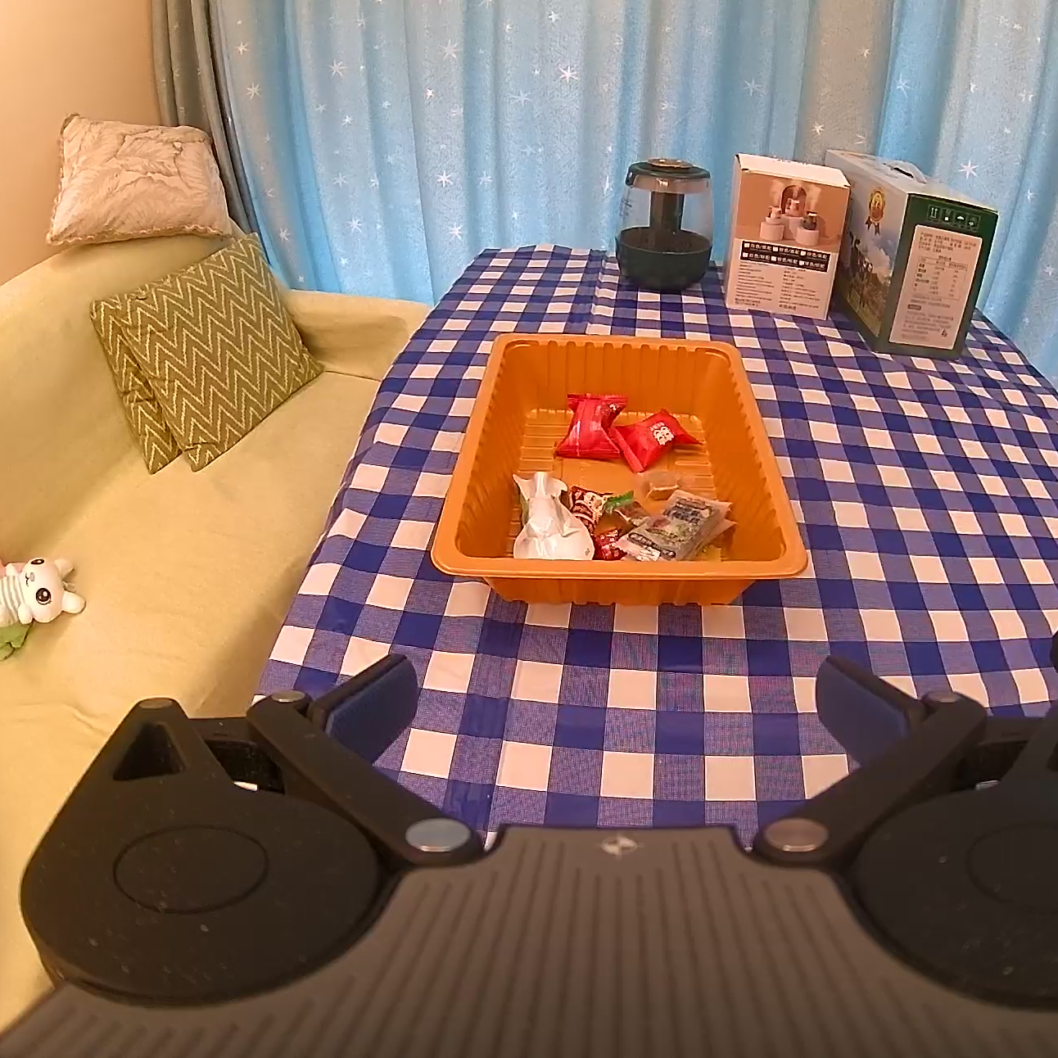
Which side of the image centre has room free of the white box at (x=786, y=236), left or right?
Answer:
left
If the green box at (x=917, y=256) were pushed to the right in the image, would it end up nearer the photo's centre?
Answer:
no
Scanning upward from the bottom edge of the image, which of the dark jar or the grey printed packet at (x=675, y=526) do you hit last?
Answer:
the dark jar
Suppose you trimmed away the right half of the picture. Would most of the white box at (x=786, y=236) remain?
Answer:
no
